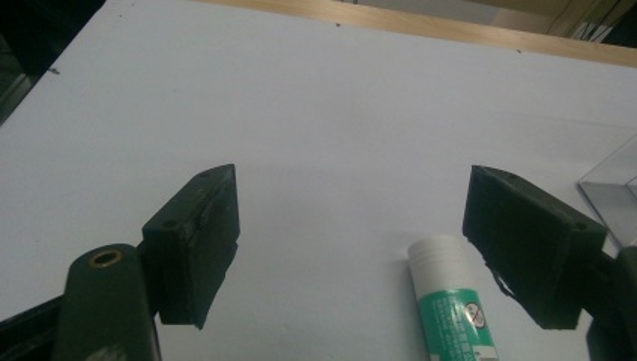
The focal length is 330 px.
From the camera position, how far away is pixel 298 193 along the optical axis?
184 millimetres

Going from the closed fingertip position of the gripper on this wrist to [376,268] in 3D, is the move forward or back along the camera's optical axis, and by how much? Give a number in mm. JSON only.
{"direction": "forward", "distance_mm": 50}

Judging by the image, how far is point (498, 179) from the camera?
0.290 ft

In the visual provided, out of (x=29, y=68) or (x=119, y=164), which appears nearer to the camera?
(x=119, y=164)

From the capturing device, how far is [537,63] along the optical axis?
13.45 inches

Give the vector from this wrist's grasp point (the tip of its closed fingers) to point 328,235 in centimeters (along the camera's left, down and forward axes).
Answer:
(0.5, 2.1, 5.8)

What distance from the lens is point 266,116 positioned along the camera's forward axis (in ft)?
0.720

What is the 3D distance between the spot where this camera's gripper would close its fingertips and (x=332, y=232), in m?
0.062

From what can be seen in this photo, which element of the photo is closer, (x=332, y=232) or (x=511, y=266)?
(x=511, y=266)

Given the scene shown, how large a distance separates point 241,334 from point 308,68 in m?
0.203

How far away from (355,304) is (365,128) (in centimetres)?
12.4

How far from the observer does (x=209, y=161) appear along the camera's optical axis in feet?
0.617

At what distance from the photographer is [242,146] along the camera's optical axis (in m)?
0.199

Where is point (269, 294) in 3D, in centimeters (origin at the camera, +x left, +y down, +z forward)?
(2.2, 5.1, 14.7)

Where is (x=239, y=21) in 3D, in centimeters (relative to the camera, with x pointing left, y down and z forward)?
(7.1, -14.2, 29.1)

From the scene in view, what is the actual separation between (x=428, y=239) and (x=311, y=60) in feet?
0.599

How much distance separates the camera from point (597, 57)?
43.3 centimetres

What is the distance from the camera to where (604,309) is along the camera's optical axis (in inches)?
2.52

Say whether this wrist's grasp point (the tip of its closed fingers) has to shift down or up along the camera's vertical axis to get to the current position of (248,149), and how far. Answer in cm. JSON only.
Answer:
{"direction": "up", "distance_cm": 2.6}

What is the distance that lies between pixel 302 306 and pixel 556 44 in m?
0.502

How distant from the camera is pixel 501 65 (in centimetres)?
32.6

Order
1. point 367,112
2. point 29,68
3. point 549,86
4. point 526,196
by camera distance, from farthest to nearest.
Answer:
point 29,68 > point 549,86 > point 367,112 > point 526,196

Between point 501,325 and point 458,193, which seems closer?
point 501,325

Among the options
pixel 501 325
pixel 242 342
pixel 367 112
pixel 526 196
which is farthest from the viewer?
pixel 367 112

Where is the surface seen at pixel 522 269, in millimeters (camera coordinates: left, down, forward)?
(-50, 22, 80)

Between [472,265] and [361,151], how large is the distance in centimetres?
9.4

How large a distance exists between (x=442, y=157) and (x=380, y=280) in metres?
0.107
